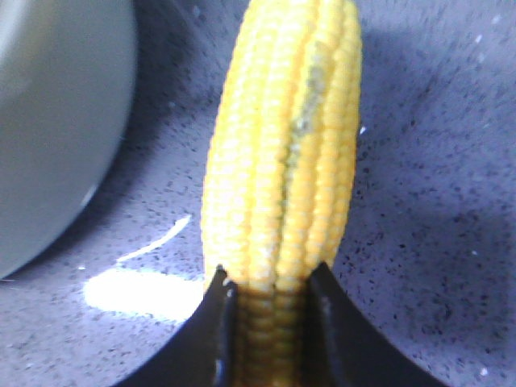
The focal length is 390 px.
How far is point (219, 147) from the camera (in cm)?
10.0
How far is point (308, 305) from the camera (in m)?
0.095
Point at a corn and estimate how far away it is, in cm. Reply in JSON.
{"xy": [280, 169], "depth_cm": 9.3}
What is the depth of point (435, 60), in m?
0.189
